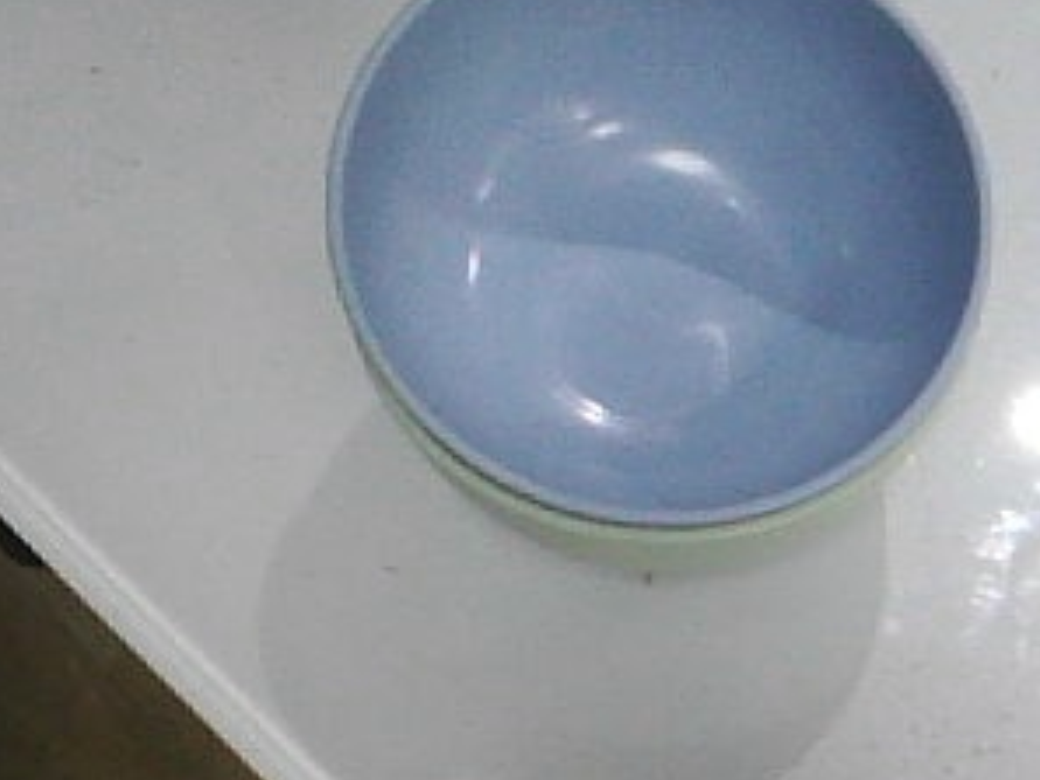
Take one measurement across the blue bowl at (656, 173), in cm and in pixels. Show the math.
Physical size: about 13.5 cm
Edge pixels: (330, 218), (982, 218)
Apparent size = 982 - 330 = 652 px
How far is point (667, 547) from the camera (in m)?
0.353
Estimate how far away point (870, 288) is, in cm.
39.4
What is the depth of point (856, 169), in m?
0.394
